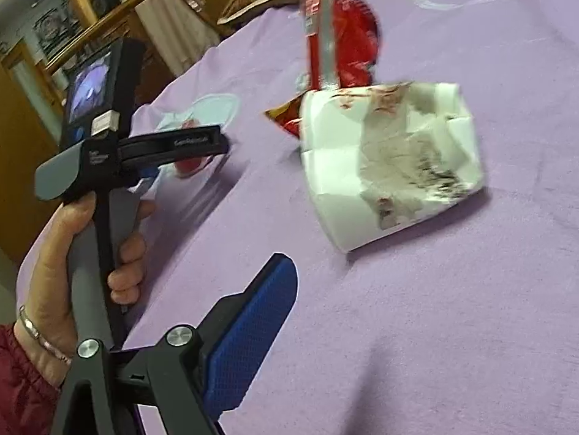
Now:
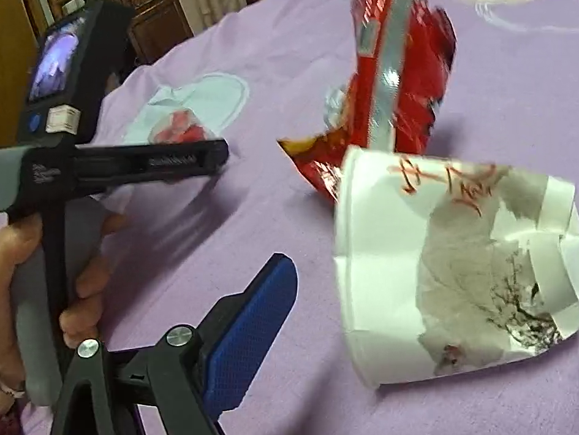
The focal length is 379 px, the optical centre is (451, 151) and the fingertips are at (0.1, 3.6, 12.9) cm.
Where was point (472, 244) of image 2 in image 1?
[394, 137]
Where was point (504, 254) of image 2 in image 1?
[416, 139]
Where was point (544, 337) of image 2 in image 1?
[453, 189]
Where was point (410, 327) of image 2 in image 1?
[353, 187]
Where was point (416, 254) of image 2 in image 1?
[355, 145]
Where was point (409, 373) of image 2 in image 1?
[364, 232]
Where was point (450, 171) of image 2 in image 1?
[371, 90]
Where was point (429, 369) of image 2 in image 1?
[374, 223]
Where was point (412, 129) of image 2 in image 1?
[353, 83]
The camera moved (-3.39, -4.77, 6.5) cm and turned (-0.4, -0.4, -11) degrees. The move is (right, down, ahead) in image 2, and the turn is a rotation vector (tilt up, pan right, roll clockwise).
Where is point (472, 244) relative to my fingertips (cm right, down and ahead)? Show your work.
Same point in image 1: (394, 137)
Lens distortion: small
Without the rotation = (394, 137) rotated by (0.4, 0.4, 11) degrees = (401, 124)
Shift in y = 124 - 244 = -120 px
Pixels from centre = 124 - 151 = -27 px
Depth = (focal length · move down - pixels from centre · move ahead) / shift = (379 · (-4.77) - (-27) · 6.5) / (-120) = (-1807.83 - (-175.5)) / (-120) = -1632.33 / (-120) = 13.6 cm
Right of the camera = (x - centre x) · depth / focal length = (472 - 451) · 13.6 / 379 = 0.8 cm
Down from the camera = (y - centre y) · depth / focal length = (244 - 151) · 13.6 / 379 = 3.3 cm
Offset = (right, down, depth) - fingertips = (0.8, 3.3, 13.6) - (0.1, 3.6, 12.9) = (0.7, -0.3, 0.7) cm
Between the fingers? maybe
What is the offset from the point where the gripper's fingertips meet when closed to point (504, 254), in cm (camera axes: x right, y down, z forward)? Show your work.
Same point in image 1: (416, 139)
Lens distortion: small
Without the rotation = (416, 139) rotated by (0.4, 0.4, 11) degrees = (422, 130)
Shift in y = 130 - 254 = -124 px
Pixels from centre = 130 - 151 = -21 px
Depth = (focal length · move down - pixels from centre · move ahead) / shift = (379 · (-4.77) - (-21) · 6.5) / (-124) = (-1807.83 - (-136.5)) / (-124) = -1671.33 / (-124) = 13.5 cm
Right of the camera ≈ 2.0 cm
Down from the camera ≈ 3.8 cm
Offset = (right, down, depth) - fingertips = (2.0, 3.8, 13.5) - (0.1, 3.6, 12.9) = (1.9, 0.2, 0.6) cm
Between the fingers? maybe
